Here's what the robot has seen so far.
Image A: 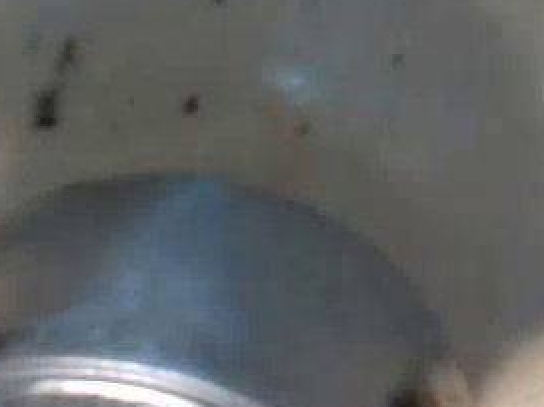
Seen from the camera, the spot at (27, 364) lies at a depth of 9.3 centimetres.
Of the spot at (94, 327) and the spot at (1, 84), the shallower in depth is the spot at (94, 327).
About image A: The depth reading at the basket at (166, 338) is 9.4 centimetres.
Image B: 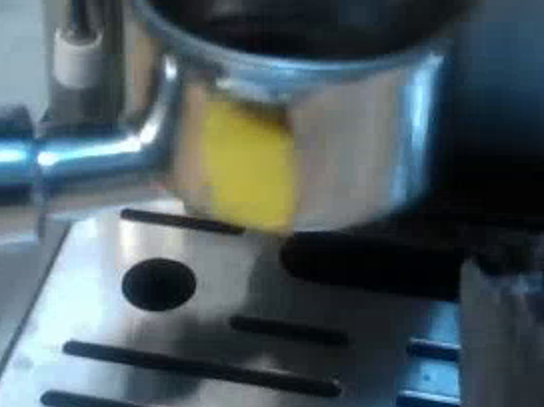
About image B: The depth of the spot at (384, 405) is 27.7 centimetres.
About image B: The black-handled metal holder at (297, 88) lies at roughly 19.6 centimetres from the camera.
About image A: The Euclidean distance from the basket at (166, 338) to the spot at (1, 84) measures 4.5 centimetres.
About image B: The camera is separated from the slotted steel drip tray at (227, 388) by 28.1 centimetres.
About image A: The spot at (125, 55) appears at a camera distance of 12.2 centimetres.
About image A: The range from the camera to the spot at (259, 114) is 12.2 centimetres.
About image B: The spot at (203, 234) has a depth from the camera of 32.0 centimetres.
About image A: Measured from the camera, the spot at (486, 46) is 11.2 centimetres away.
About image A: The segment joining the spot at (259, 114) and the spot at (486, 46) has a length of 2.4 centimetres.
